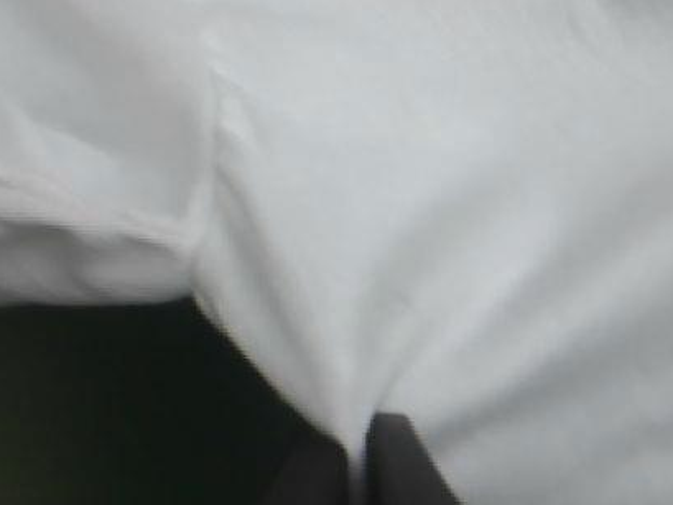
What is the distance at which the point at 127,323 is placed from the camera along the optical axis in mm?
200

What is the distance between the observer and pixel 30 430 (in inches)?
7.87

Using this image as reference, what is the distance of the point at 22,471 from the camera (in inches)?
7.89

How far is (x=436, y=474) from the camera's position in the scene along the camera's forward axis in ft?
0.311

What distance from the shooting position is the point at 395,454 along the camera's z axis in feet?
0.331

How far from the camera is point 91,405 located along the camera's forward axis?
0.658 feet

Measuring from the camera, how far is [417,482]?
3.70 inches

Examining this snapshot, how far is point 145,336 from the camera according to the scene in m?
0.200
